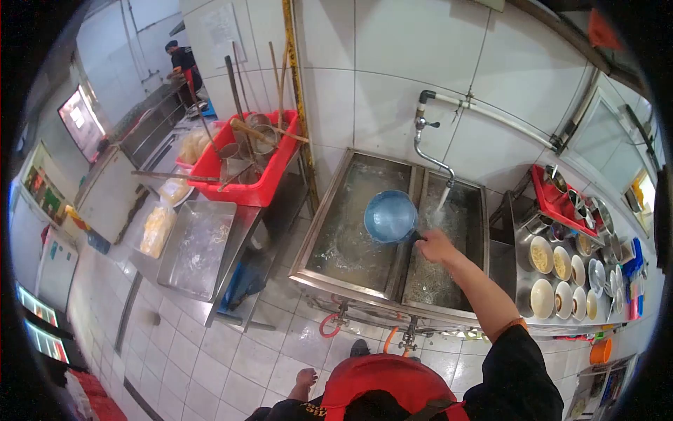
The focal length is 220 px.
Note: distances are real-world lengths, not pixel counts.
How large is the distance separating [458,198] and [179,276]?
116.4 centimetres

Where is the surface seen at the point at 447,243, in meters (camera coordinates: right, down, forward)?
(0.236, 0.054, 0.440)

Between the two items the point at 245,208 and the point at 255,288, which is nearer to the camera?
the point at 245,208

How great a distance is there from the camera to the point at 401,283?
2.035 ft

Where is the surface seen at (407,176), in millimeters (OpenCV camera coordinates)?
(284, -184, 891)

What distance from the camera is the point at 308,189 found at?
1.18 metres

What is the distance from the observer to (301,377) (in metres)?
0.58

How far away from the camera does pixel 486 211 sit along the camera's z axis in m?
0.73

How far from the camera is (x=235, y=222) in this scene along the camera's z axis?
671mm

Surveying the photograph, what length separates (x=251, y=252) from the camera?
36.42 inches

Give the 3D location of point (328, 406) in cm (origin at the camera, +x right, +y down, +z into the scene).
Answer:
(-1.8, 26.6, 21.8)

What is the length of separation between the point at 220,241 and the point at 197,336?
3.801 ft

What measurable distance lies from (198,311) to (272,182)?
20.08 inches

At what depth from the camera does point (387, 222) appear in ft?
2.28

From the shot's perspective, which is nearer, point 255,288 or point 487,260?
point 487,260

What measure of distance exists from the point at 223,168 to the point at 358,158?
0.56m

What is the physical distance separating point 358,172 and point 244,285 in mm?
721

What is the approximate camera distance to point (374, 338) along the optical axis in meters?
1.20

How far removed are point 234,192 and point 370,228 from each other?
45.8cm

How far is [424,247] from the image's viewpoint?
470mm
